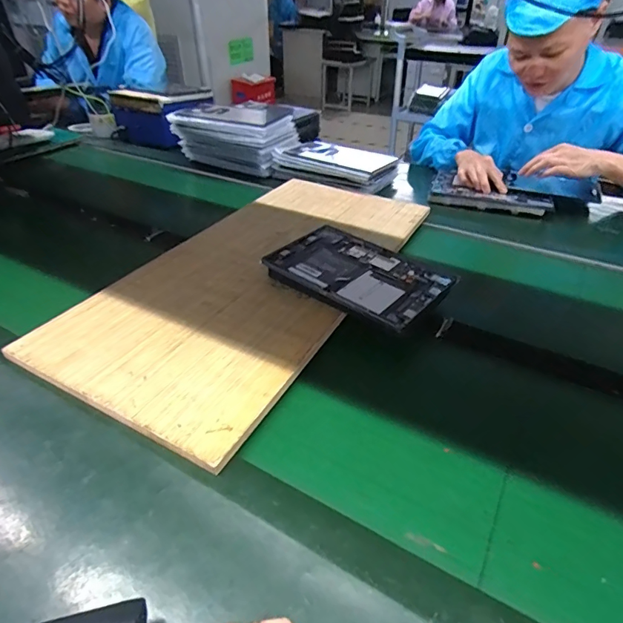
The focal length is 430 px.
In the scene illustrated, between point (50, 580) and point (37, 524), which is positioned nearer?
point (50, 580)

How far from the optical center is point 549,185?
41.16 inches

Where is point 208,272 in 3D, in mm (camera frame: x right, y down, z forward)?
(-167, -63, 693)

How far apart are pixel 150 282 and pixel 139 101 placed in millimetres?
882

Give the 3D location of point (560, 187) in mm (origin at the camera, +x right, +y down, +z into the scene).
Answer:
(603, -301, 1038)

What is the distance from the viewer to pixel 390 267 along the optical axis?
66.2 centimetres

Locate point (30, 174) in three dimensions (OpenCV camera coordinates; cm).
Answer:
(-80.5, -39.1, 122.5)

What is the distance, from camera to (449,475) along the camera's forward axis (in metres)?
0.43

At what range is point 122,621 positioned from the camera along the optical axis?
296 mm

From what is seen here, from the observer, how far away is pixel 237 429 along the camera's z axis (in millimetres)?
449

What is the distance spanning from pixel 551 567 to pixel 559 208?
81.4 centimetres

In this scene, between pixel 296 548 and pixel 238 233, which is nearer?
pixel 296 548

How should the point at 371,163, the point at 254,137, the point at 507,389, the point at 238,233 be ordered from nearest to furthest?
1. the point at 507,389
2. the point at 238,233
3. the point at 254,137
4. the point at 371,163

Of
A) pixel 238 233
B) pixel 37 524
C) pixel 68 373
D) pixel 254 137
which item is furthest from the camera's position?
pixel 254 137

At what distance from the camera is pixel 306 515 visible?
392mm

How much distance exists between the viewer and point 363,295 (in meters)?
0.60

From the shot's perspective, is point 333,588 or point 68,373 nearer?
point 333,588

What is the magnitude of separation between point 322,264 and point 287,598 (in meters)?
0.44

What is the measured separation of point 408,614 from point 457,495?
0.406ft

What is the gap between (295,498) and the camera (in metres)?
0.41

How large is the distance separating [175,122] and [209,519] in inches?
39.03

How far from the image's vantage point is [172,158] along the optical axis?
3.932 feet

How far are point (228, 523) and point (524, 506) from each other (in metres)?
0.28
